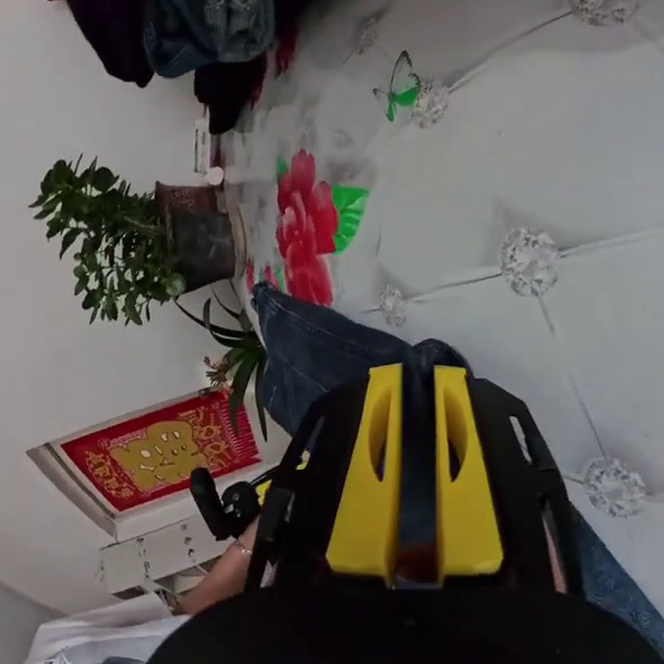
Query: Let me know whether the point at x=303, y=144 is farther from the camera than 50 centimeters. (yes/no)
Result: No.
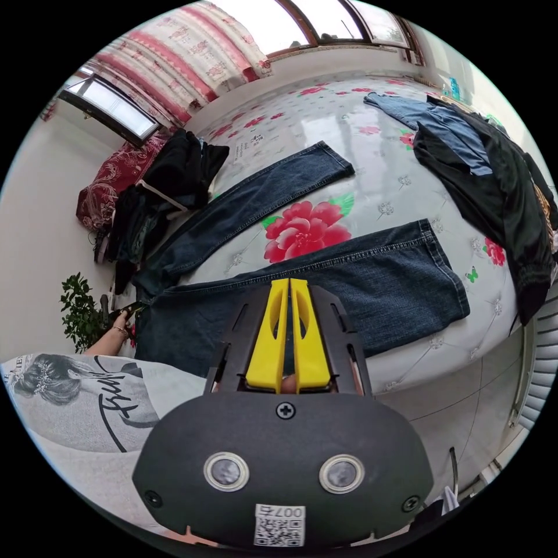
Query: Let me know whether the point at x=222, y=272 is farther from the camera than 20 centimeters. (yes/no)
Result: Yes.
